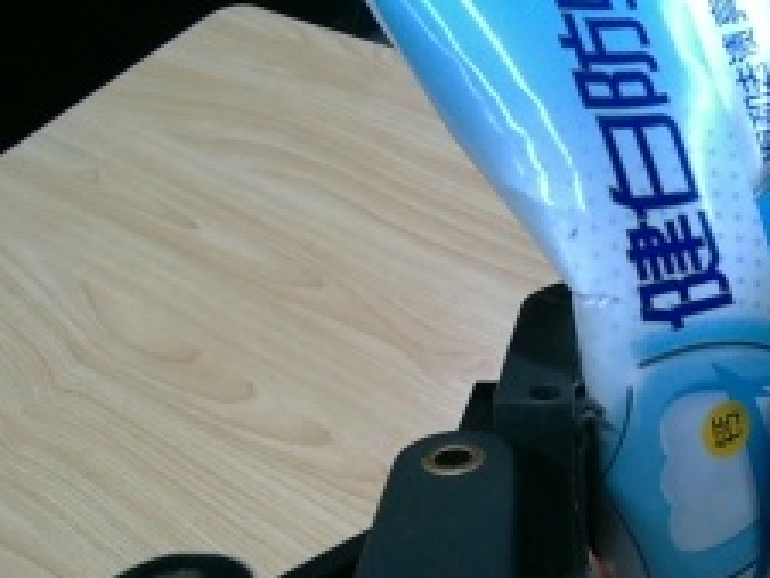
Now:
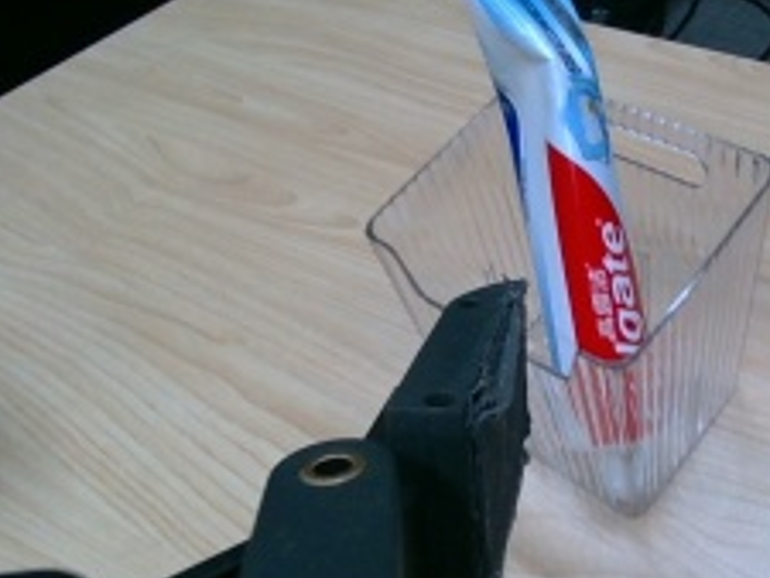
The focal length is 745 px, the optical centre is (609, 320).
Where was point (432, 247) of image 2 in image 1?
out of view
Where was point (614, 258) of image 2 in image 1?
out of view
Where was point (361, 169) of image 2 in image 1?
[336, 346]
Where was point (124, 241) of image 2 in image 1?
[40, 450]
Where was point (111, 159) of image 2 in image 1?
[35, 314]
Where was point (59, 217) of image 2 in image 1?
out of view
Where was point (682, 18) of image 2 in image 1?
hidden
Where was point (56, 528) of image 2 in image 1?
out of view
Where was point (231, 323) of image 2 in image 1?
out of view
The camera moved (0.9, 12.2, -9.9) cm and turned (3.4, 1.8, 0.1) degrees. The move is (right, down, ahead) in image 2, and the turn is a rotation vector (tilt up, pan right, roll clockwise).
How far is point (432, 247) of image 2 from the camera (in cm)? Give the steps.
In image 1: out of view, so can't triangulate
Depth ≈ 27.4 cm
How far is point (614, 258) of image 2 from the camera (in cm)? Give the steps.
In image 1: out of view, so can't triangulate
Depth ≈ 25.2 cm
